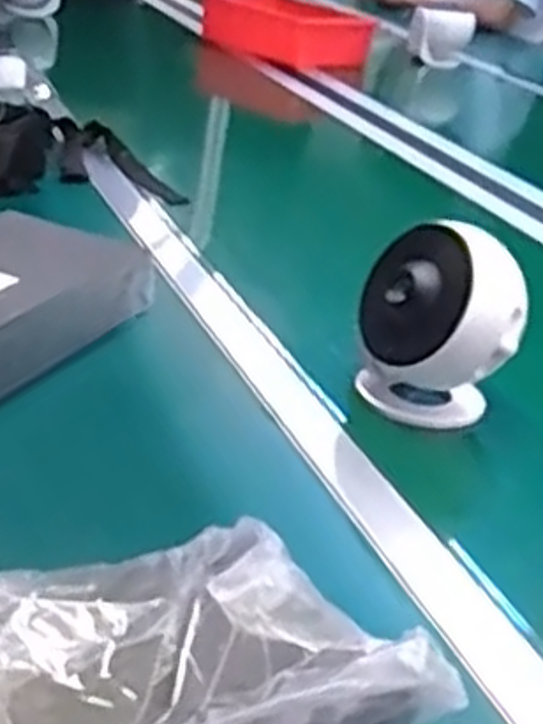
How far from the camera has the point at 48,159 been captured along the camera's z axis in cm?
124.1

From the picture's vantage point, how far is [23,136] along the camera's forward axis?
1.18 meters

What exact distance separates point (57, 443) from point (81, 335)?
0.281ft

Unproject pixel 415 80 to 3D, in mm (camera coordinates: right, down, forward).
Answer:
(285, -563, 2250)

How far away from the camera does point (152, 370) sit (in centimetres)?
90.3

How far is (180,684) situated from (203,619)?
0.04m

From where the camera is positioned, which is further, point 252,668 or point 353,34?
point 353,34

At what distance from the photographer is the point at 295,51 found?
2.01 metres

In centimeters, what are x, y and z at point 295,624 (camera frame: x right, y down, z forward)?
(1.1, 11.9, 51.1)

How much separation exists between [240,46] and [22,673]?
1.76 meters

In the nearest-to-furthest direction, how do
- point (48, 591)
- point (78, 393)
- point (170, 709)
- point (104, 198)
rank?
point (170, 709) < point (48, 591) < point (78, 393) < point (104, 198)

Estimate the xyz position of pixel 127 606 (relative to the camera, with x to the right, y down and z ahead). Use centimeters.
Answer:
(-6.5, 11.1, 50.5)

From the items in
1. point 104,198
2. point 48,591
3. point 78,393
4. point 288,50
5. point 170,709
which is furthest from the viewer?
point 288,50

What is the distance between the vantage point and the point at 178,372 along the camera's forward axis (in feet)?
3.04

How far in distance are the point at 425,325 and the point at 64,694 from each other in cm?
40.6

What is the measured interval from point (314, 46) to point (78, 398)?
138.4 cm

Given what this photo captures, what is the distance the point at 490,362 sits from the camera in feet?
2.52

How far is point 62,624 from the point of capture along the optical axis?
486 mm

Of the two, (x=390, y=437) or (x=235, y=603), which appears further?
(x=390, y=437)

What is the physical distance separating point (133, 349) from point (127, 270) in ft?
0.21

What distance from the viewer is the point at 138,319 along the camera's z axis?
894 millimetres

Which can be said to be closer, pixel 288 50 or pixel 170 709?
pixel 170 709

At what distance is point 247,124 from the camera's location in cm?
218.7
